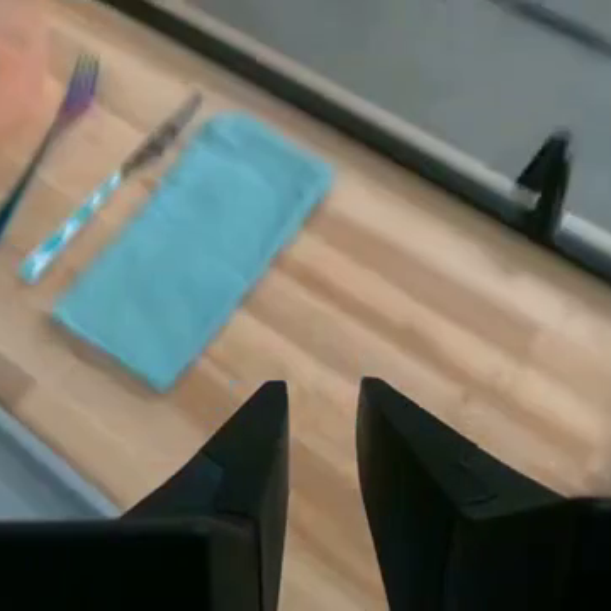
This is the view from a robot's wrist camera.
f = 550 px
Edge to edge, the teal cloth napkin spans 12 cm.
The object referred to as the teal cloth napkin is roughly 23 cm long.
